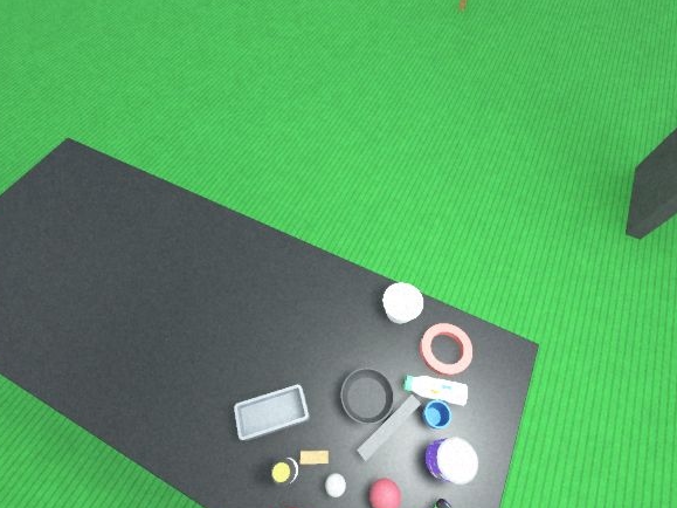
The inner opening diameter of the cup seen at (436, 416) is 4.6cm.
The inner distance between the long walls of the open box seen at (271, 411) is 6.0cm.
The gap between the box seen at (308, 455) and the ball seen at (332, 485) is 2.0cm.
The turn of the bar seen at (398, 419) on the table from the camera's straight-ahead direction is 49°.
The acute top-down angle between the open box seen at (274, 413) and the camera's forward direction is 74°.
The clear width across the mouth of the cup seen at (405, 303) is 8.4cm.
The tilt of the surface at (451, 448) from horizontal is 1°.
